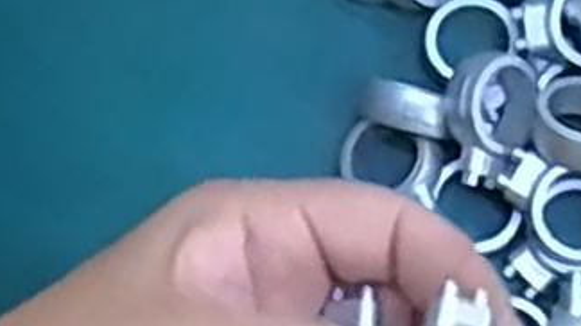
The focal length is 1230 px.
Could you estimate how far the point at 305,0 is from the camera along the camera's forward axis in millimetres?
336

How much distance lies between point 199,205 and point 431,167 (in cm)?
8.2

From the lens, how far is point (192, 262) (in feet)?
0.798

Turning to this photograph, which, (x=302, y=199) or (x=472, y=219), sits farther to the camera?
(x=472, y=219)

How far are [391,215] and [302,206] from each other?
0.061 feet

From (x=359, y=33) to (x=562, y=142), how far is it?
6.6 cm

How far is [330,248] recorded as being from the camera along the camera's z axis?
9.98 inches

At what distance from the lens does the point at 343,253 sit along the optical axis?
254mm

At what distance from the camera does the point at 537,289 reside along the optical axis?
0.315 m

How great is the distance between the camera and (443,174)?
31.7 centimetres

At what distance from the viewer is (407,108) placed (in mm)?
309

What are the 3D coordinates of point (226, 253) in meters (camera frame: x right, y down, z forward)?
(-0.013, 0.018, 0.247)

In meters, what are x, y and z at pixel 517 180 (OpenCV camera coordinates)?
(0.057, 0.004, 0.305)

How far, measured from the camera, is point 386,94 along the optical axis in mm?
313

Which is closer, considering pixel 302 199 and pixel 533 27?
pixel 302 199

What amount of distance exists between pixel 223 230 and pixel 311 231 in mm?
18

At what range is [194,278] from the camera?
0.795ft

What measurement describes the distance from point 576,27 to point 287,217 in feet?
0.372

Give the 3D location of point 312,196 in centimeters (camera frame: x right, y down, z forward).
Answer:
(0.5, 0.7, 25.5)
